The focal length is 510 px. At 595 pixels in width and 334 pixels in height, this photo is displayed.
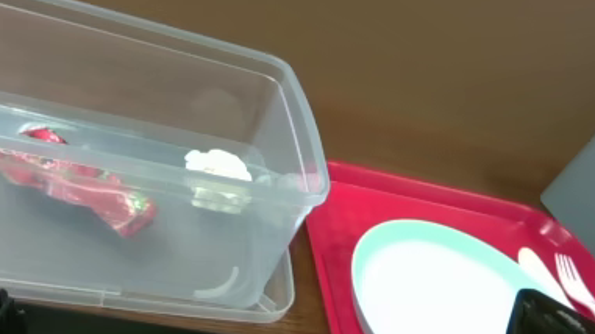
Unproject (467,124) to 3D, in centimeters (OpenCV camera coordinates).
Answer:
(22.9, -5.9, 69.7)

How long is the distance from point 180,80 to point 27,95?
4.76 inches

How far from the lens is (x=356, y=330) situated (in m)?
0.34

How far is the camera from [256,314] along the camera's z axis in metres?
0.31

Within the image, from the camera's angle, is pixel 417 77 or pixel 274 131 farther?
pixel 417 77

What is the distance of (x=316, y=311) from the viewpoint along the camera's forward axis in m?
0.34

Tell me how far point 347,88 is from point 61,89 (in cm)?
35.8

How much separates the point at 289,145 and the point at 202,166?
0.07 metres

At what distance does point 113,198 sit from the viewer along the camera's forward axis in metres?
0.24

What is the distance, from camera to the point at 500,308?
406 mm

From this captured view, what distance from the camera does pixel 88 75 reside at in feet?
1.24

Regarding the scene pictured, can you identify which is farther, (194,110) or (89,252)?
(194,110)

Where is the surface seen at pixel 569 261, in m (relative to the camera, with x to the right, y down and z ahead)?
(0.251, 0.087, 0.488)

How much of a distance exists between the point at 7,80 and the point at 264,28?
29.4 cm

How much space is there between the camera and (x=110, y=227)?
0.25 meters

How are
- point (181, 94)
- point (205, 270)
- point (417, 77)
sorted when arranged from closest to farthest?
1. point (205, 270)
2. point (181, 94)
3. point (417, 77)

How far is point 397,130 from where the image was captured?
0.63 metres

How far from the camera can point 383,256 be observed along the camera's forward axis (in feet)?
1.30

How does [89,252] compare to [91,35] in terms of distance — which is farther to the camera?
[91,35]

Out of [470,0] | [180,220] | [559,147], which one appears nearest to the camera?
[180,220]

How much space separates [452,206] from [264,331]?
0.891 feet

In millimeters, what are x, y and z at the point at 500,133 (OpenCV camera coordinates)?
(279, -47, 714)

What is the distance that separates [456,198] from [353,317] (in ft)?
0.71
